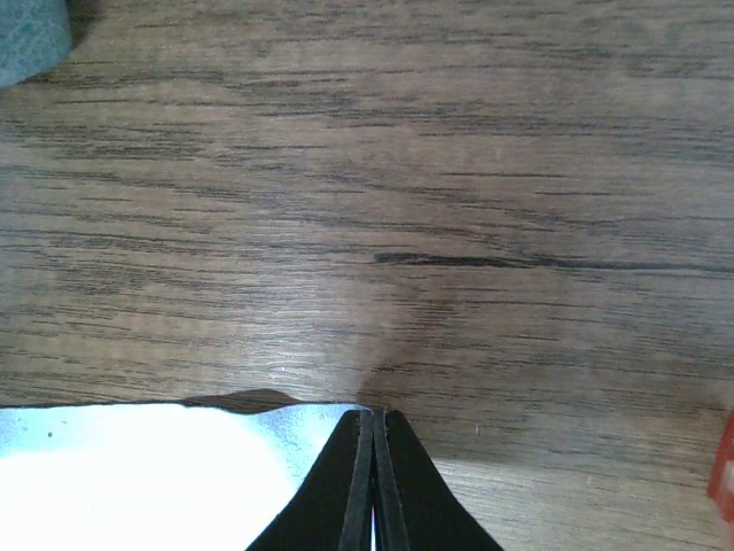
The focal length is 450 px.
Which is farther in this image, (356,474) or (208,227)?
(208,227)

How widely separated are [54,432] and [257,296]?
72 millimetres

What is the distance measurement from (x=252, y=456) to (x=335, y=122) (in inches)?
3.03

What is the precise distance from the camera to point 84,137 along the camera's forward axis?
88mm

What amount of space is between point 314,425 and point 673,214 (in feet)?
0.264

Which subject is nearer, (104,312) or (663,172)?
(663,172)

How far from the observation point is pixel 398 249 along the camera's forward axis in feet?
0.276

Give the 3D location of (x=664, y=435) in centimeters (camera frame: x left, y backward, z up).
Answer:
(-5.8, -8.6, -3.1)

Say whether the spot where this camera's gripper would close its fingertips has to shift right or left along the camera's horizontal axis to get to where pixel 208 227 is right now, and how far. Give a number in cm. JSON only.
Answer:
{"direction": "left", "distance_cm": 3.3}

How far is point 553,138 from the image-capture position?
0.074 m

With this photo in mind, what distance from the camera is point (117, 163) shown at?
0.089 m

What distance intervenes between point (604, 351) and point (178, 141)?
0.090 meters

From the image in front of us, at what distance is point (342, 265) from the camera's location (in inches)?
3.43

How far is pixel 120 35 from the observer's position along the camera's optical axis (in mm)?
81

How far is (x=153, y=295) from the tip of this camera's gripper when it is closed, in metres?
0.056

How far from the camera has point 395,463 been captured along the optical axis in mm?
69

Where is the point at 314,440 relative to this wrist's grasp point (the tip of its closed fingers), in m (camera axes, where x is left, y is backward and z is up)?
(0.013, -0.005, -0.003)

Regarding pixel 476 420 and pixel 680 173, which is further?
pixel 476 420

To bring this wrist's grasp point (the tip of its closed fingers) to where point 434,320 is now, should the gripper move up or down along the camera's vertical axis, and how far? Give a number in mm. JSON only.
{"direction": "up", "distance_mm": 26}

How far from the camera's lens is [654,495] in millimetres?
90

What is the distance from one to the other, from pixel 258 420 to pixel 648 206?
0.291 feet

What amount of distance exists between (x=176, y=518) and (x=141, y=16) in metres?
0.116

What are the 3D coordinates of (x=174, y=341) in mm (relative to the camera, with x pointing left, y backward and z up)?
(42, -99, -15)

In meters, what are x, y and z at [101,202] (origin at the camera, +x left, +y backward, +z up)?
(0.055, -0.092, 0.015)

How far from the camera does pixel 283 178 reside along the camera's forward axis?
84mm
